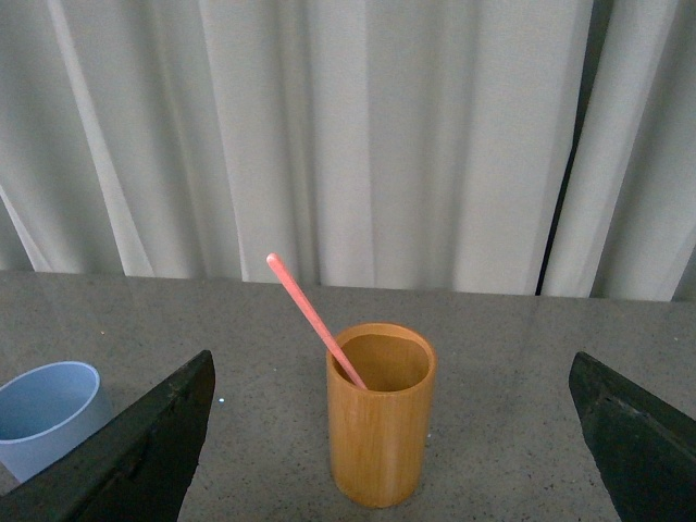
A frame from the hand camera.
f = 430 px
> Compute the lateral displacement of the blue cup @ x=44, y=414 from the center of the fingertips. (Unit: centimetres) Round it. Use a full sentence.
The arm's lateral step to align the jaws with the blue cup @ x=44, y=414 is 27 cm left.
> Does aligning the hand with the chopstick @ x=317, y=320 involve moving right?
no
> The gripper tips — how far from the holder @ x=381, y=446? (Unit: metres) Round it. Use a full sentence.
From the end effector fingertips to the holder @ x=381, y=446 it is 0.24 m.
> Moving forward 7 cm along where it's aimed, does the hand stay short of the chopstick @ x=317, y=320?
yes
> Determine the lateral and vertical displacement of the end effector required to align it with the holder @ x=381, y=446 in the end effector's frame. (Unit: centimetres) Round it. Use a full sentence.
In the gripper frame, pointing the fingers straight at the holder @ x=381, y=446 calls for a shift of 2 cm right and 20 cm down.
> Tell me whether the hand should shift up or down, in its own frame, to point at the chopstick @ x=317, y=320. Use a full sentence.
To aim directly at the chopstick @ x=317, y=320, the end effector must shift, in its own frame, down.
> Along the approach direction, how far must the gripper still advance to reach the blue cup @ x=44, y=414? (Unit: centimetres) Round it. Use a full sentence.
In the gripper's forward direction, the gap from the tips to the blue cup @ x=44, y=414 measures 17 cm.
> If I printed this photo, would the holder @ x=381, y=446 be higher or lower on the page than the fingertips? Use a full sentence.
The holder @ x=381, y=446 is lower in the photo.
